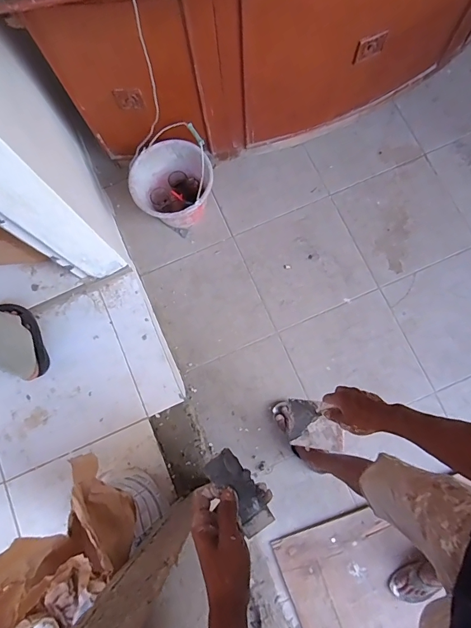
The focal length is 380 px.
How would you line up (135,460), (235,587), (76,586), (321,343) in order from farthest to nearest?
(321,343), (135,460), (76,586), (235,587)

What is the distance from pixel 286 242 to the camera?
140.7 cm

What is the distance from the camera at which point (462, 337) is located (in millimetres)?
1327

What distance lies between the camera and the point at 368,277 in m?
1.368

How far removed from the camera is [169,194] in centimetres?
140.9

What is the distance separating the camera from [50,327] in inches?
51.55

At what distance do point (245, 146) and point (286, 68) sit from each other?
10.79 inches

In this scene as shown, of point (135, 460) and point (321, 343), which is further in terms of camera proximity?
point (321, 343)

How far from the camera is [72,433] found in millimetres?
1240

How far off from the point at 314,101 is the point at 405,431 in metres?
1.193

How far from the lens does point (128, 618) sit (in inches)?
18.13

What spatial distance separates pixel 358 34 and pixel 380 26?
6.1cm

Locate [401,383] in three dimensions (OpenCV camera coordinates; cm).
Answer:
(55.7, 23.4, 128.9)

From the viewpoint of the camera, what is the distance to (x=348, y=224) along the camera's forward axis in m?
1.414

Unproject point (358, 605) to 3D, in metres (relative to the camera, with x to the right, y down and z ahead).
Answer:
(0.383, 0.906, 1.191)

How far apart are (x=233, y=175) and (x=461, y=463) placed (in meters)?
1.238

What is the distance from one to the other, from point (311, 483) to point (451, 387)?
0.566 metres

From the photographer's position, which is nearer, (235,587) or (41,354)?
(235,587)

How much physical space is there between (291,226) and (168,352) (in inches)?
25.18

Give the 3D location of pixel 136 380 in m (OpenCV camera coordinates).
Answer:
(-0.328, 0.221, 1.266)

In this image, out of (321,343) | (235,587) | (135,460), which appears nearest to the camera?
(235,587)

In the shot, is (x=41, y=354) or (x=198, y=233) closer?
(x=41, y=354)

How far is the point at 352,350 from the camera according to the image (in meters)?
1.316
